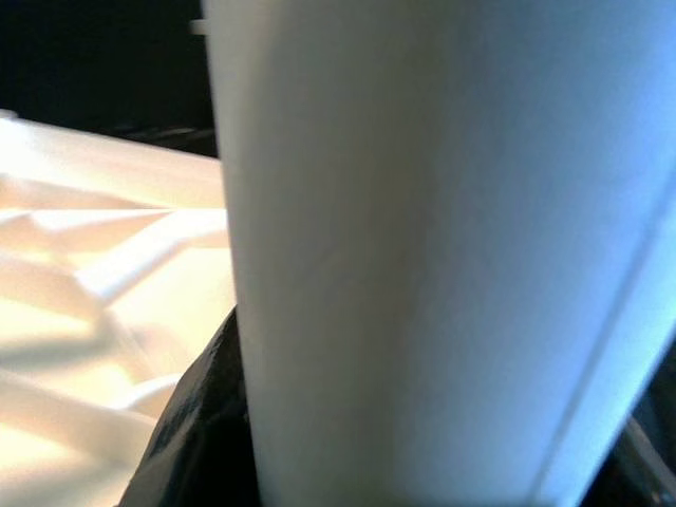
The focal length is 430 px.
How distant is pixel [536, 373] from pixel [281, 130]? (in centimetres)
4.5 cm
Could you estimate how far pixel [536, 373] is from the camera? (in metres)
0.056 m
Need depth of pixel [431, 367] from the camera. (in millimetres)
56 mm
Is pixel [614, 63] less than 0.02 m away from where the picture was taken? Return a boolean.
false
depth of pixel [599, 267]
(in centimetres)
5.1 cm
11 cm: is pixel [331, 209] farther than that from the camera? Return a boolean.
false
